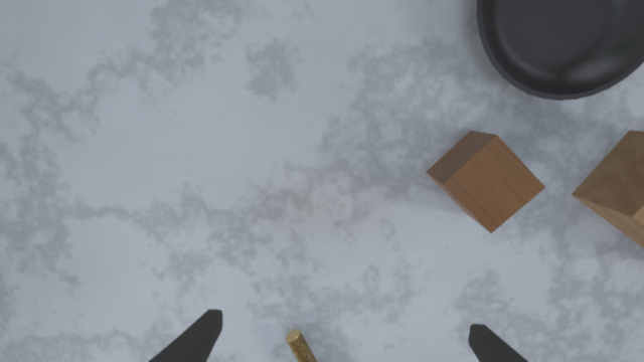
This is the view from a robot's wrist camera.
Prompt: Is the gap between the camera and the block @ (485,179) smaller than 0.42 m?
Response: yes

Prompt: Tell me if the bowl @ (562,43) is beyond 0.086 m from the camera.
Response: yes

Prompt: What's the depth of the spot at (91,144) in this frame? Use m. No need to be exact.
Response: 0.22 m

